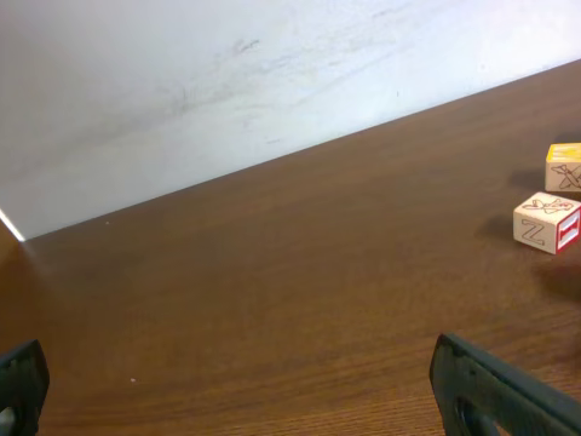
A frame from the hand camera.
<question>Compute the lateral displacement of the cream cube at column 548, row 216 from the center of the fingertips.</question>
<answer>Right: 0.221 m</answer>
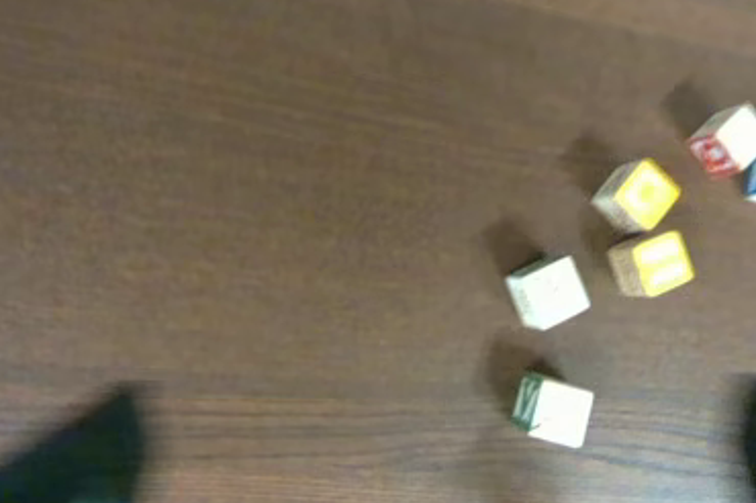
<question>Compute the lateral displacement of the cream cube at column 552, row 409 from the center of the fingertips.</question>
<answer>Right: 0.056 m</answer>
